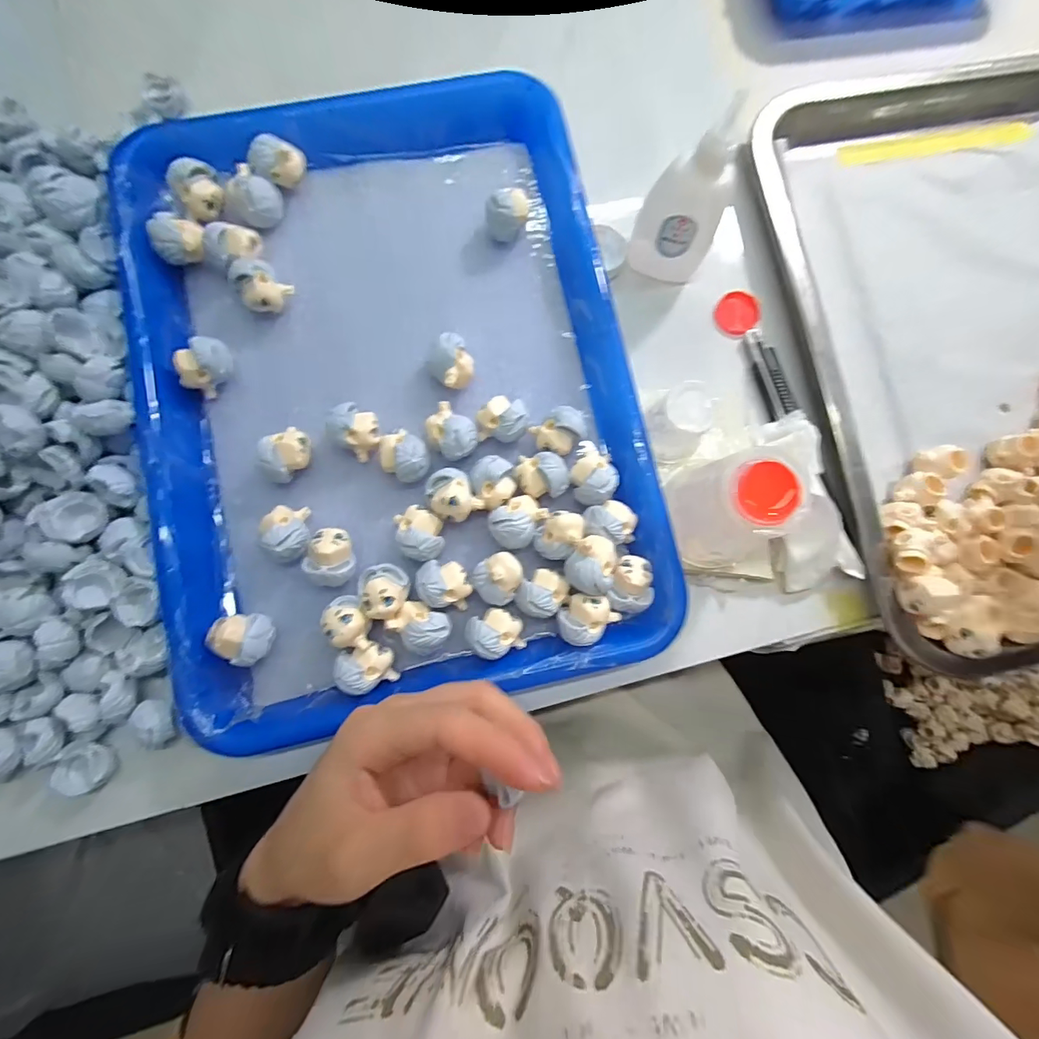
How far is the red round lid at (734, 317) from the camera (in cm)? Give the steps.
Edges: (737, 290), (737, 338)
Physical size: about 2.9 cm
Size in pixels = 338 - 290 = 48 px
Focal length: about 470 px
Distance = focal length * physical size / size in pixels = 470 * 2.9 / 48 = 28.4 cm
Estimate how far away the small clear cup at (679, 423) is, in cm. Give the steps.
Edges: (679, 385), (679, 462)
Physical size: about 4.1 cm
Size in pixels = 462 - 385 = 77 px
Distance = focal length * physical size / size in pixels = 470 * 4.1 / 77 = 25.0 cm
